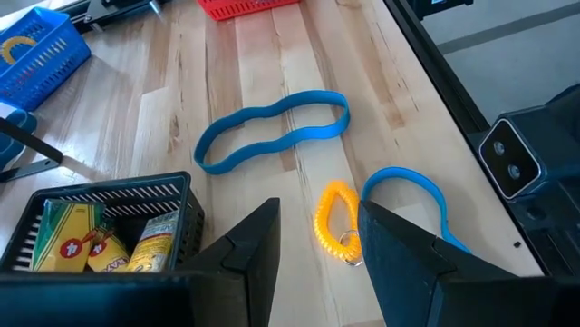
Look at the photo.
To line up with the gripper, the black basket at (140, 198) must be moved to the right in this image.
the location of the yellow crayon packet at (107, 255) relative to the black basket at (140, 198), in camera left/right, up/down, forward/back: 2 cm left, 4 cm down and 1 cm back
